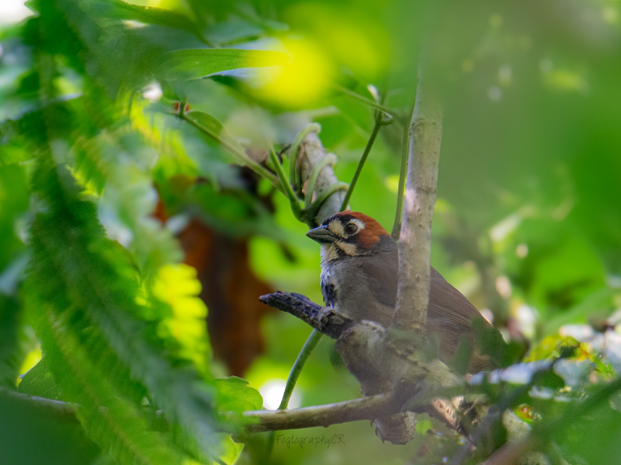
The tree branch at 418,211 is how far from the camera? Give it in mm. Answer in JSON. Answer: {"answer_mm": 344}
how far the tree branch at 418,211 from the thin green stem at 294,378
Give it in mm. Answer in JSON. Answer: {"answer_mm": 114}
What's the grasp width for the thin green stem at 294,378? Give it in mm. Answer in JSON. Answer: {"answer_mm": 4}
